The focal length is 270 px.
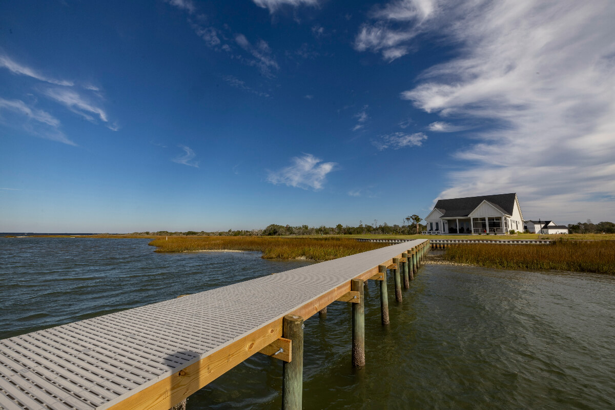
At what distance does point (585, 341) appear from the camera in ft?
21.4

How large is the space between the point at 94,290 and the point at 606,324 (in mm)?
18018

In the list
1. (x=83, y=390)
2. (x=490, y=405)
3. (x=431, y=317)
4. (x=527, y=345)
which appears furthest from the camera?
(x=431, y=317)

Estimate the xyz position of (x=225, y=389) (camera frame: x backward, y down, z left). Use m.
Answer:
(-4.90, 3.37, 1.50)

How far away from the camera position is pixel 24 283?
12.8 meters

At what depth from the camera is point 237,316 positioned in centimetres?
363

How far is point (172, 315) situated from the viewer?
3859 mm

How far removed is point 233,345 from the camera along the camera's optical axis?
8.96 ft

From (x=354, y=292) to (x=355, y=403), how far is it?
1971 millimetres

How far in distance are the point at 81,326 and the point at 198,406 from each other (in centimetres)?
229

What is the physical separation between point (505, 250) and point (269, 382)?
19.8m

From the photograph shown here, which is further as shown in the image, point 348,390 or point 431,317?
point 431,317

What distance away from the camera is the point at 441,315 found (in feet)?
27.7

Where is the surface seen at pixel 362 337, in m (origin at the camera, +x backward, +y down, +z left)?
(-5.63, 2.78, -1.14)

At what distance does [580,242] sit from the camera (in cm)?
2170

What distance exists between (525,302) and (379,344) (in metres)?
6.63

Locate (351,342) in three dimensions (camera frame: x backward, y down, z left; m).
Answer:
(-6.66, 3.41, -1.09)

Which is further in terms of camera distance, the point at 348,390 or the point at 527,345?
the point at 527,345

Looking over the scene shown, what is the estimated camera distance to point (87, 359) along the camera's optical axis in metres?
2.44

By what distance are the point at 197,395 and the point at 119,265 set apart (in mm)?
18504

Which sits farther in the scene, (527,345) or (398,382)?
(527,345)

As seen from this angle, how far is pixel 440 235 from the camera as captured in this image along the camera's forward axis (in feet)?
130

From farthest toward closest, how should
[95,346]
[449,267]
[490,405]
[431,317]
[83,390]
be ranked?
[449,267], [431,317], [490,405], [95,346], [83,390]
